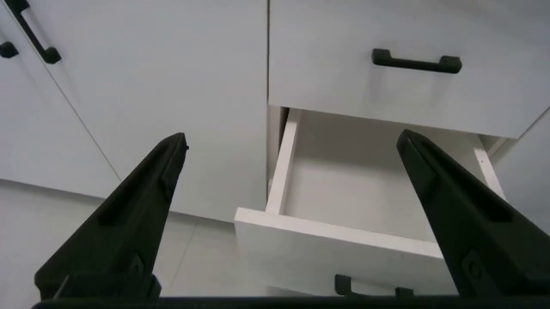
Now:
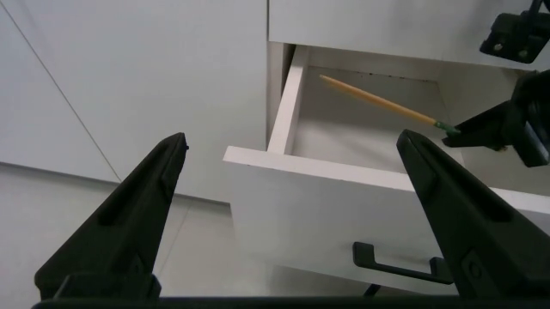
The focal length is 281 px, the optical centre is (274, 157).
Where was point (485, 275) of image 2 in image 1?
on the gripper
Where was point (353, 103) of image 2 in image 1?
[342, 140]
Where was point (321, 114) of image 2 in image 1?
[314, 151]
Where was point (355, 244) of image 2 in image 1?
[336, 276]
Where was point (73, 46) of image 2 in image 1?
[102, 101]
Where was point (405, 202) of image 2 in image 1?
[371, 252]
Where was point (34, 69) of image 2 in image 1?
[66, 116]
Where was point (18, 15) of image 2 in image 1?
[58, 78]
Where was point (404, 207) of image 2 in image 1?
[371, 254]
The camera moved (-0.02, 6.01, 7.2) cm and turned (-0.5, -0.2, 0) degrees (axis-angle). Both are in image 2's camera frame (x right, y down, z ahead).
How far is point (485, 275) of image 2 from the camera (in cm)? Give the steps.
Match in image 1: it moves with the camera, so can't triangulate
Depth by eye ~ 7.6 cm
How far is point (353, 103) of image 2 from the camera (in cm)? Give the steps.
Match in image 1: (342, 140)
Lens distortion: small
With the camera's turn undone = (342, 140) rotated by (0.5, 0.2, 0) degrees = (343, 138)
Disparity in y = 138 - 103 = 35 px
Pixels from centre = 138 - 157 = -19 px
Depth = (focal length * move down - pixels from centre * move ahead) / disparity = (281 * 6.01 - (-19) * 7.2) / 35 = (1688.81 - (-136.8)) / 35 = 1825.61 / 35 = 52.2 cm
